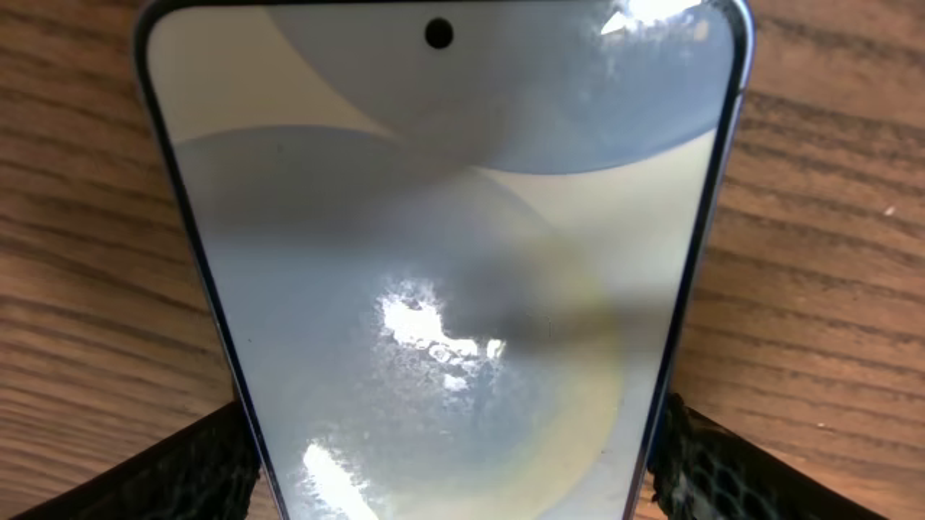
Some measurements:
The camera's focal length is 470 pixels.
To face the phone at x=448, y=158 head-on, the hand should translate 1 mm left and 58 mm up.
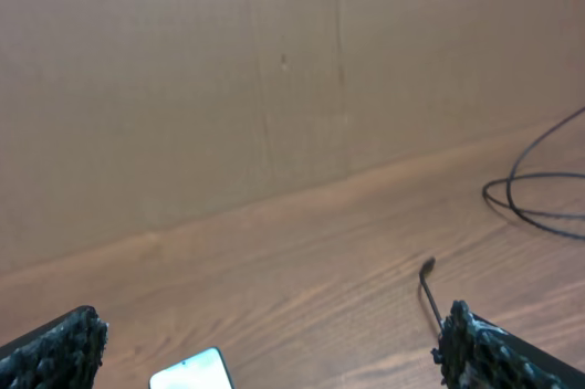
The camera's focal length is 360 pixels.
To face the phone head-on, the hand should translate 78 mm left and 236 mm down.
